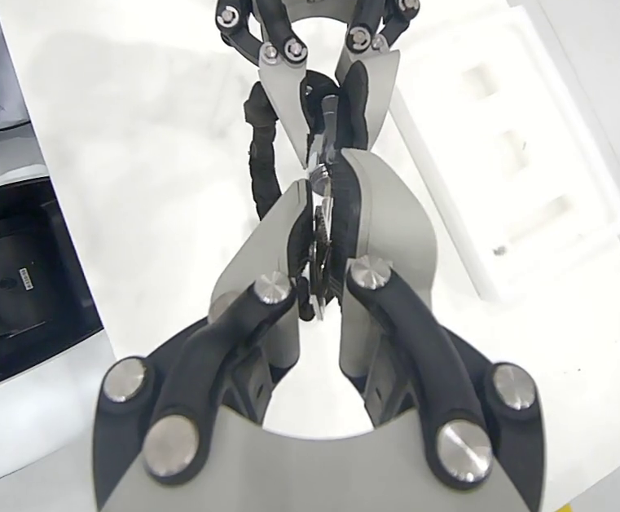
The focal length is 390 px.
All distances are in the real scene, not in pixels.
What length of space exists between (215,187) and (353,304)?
1.228 feet

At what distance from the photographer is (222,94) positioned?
16.82 inches

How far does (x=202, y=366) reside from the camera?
2.88 inches

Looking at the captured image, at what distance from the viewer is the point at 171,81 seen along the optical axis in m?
0.421

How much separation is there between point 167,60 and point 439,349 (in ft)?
1.508

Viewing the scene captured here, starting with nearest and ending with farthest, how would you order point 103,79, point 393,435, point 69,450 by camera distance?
point 393,435 < point 103,79 < point 69,450

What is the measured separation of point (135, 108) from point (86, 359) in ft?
1.495

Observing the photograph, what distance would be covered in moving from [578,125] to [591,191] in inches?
3.24

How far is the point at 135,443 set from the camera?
0.073 meters

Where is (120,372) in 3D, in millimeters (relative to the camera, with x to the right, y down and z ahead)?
(-37, 22, 82)

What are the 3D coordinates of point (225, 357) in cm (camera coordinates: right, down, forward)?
(-1.6, 1.8, 7.6)

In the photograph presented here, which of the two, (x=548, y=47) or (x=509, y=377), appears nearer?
(x=509, y=377)

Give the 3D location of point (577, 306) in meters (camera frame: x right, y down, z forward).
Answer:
(0.337, 0.066, 0.486)

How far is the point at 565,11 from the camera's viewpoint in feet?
3.553

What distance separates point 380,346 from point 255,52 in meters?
0.137

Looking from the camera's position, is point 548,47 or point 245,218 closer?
point 245,218

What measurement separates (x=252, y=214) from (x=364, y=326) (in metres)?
0.364

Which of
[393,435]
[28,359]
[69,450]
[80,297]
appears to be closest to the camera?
[393,435]

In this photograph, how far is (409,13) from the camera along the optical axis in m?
0.160

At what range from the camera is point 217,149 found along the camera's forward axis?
1.415ft

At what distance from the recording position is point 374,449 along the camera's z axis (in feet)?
0.216

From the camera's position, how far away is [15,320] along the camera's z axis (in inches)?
28.90

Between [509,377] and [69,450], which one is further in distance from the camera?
[69,450]
